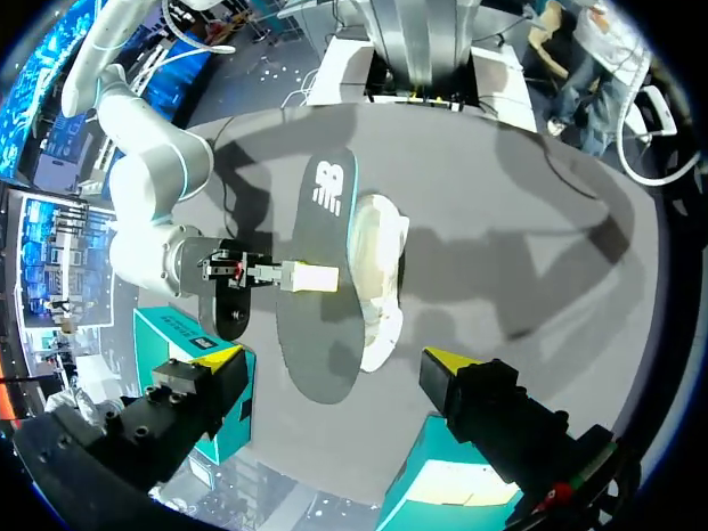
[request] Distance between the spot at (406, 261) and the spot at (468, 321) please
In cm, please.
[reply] 15.8 centimetres
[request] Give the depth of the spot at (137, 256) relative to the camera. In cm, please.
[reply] 21.4 centimetres
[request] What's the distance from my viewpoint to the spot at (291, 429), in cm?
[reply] 46.5 centimetres
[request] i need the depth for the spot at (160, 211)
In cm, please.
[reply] 24.4 centimetres
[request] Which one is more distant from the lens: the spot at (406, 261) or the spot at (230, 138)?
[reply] The spot at (230, 138)
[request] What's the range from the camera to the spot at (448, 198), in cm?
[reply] 40.9 centimetres
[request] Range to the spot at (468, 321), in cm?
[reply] 39.0 centimetres
